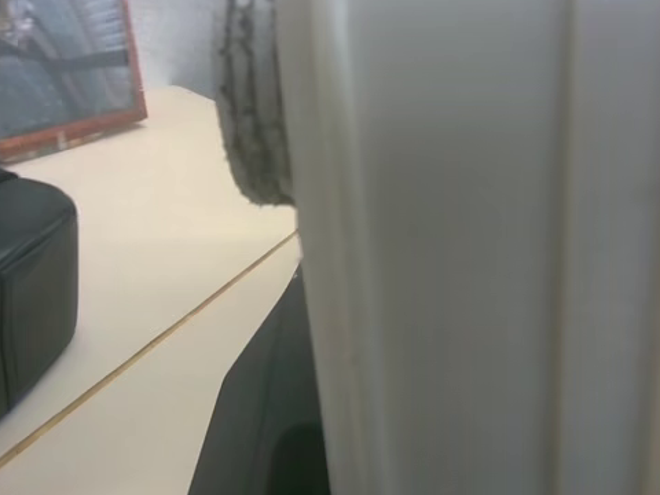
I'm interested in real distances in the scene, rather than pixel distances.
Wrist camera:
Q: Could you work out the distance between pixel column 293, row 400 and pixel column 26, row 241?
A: 309 mm
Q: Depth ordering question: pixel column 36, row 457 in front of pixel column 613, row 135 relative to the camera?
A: No
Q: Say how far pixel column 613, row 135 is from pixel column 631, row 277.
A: 16 mm
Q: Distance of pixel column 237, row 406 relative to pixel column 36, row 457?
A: 320 mm
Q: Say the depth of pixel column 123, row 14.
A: 603 mm
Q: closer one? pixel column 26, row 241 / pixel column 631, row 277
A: Pixel column 631, row 277
